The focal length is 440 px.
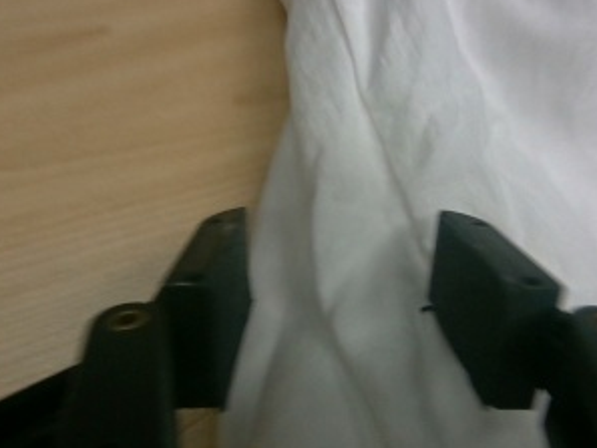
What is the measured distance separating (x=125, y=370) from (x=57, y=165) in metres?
0.110

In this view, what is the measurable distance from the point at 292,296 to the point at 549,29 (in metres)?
0.148

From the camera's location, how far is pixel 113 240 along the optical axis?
135 millimetres

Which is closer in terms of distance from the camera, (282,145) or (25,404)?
(25,404)

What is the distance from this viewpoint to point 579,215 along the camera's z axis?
143 mm

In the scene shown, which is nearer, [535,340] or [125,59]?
[535,340]

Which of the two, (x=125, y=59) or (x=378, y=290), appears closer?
(x=378, y=290)

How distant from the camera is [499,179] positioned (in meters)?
0.143

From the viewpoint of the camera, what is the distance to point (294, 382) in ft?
0.346

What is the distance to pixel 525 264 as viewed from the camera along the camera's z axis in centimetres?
7.8

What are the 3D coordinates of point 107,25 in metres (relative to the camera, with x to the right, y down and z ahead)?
(-0.078, -0.081, 0.177)

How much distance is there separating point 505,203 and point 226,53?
12.0cm

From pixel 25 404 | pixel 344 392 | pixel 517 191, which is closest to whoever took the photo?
pixel 25 404

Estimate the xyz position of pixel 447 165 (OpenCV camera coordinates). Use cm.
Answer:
(4.8, -1.9, 14.1)

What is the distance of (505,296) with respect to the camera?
2.87 inches

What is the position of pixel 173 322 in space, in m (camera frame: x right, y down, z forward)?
(-0.021, 0.017, 0.074)

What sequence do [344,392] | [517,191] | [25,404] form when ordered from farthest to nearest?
[517,191] → [344,392] → [25,404]

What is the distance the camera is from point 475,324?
0.272ft

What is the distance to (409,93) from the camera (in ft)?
0.497

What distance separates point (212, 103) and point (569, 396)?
14.2 cm

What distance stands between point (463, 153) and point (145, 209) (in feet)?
0.348

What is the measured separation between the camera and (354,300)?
0.119 metres

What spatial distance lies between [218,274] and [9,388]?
3.16 inches
